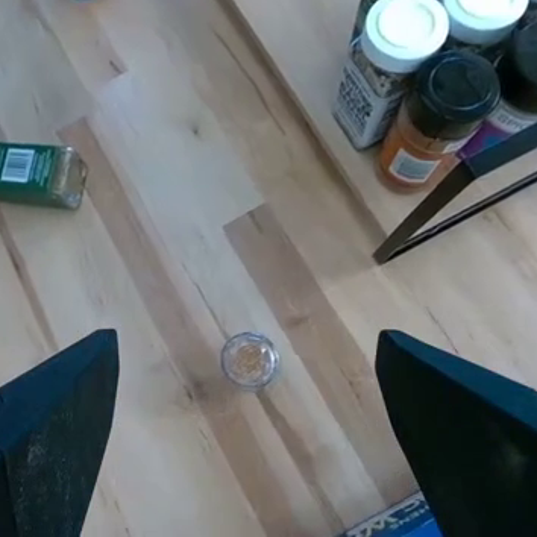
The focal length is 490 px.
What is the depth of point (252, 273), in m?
0.403
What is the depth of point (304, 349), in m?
0.384
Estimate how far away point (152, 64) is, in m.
0.461
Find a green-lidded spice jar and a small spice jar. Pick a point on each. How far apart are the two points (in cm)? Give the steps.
Green-lidded spice jar: at (20, 173), depth ≈ 40.0 cm
Small spice jar: at (452, 99), depth ≈ 26.0 cm
Gap in the image plane ≈ 28.3 cm
Depth gap = 40.0 − 26.0 = 14.0 cm
Total distance = √(gap in the image plane² + depth gap²) = √(28.3² + 14.0²) = 31.6 cm
